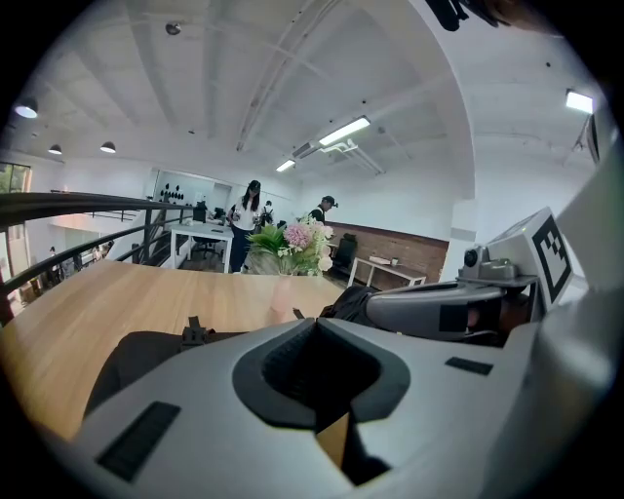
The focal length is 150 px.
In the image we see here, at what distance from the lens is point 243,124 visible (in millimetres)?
2940

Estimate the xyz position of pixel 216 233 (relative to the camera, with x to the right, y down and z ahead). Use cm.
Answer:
(-123.0, -17.6, 170.4)

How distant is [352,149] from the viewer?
245.2 cm

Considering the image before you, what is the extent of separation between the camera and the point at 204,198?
15.688 ft

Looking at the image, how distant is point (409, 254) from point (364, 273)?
3.567 feet

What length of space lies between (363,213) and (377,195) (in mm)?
564

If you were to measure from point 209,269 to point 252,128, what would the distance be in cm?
365.2

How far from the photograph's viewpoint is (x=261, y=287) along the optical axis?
0.589 metres

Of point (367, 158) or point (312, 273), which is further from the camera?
point (367, 158)

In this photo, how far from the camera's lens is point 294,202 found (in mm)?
6175

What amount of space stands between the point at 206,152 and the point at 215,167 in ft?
2.176

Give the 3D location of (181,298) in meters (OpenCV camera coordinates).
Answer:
(-0.401, 0.160, 0.350)

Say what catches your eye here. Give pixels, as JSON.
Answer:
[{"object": "bag", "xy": [145, 357]}]

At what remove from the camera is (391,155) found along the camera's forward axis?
279.6 centimetres

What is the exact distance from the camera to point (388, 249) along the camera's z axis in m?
2.906

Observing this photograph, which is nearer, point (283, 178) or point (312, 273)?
point (312, 273)

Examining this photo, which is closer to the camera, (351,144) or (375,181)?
(351,144)

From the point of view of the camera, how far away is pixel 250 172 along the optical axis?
5.052 m
